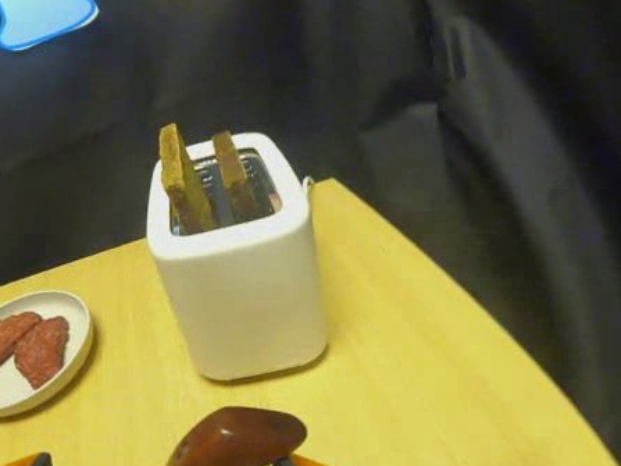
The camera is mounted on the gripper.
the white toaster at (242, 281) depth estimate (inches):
11.1
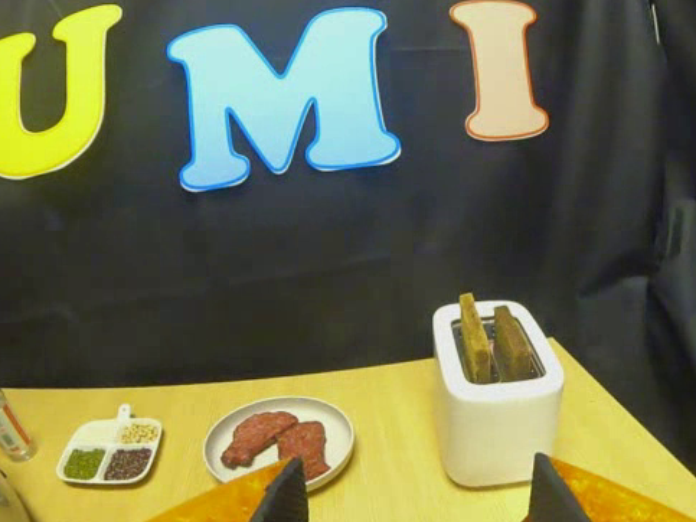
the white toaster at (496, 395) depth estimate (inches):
16.4
